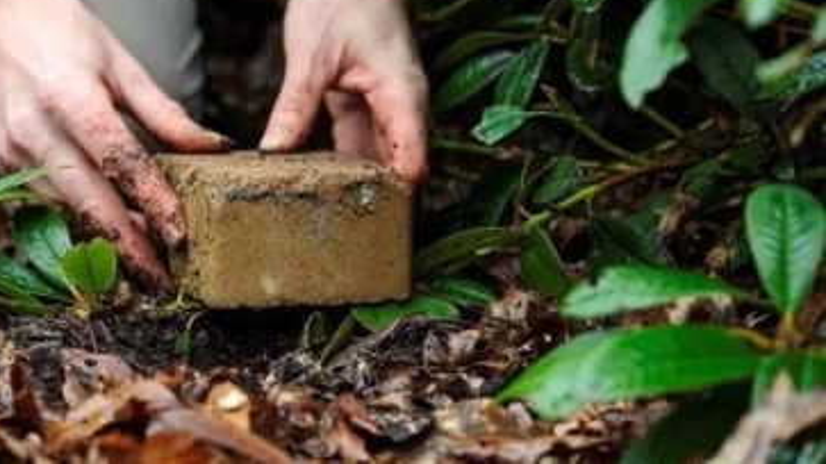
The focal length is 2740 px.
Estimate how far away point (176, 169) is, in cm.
128.7
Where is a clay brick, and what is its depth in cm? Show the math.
Pixel: (290, 228)
Edges: (187, 219), (410, 239)
Size in pixels = √((410 - 187)² + (239 - 219)²) = 224 px
Actual size ≈ 10.1 cm
Depth = focal length × actual size / size in pixels = 2740 × 10.1 / 224 = 123.5 cm
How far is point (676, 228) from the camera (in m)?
1.287
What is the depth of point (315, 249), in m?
1.239
